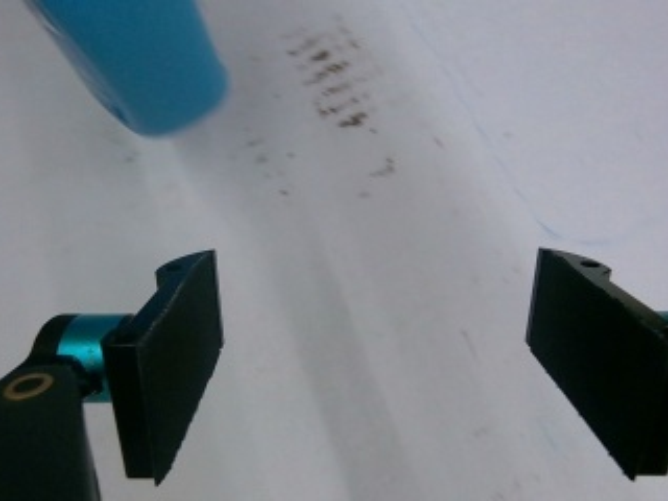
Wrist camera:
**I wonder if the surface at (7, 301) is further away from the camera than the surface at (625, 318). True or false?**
True

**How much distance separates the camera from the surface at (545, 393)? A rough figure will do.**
220 mm

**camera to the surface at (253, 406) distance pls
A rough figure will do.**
213 mm

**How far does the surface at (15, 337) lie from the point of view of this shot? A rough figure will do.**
223 mm

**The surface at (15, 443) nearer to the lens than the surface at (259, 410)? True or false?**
True

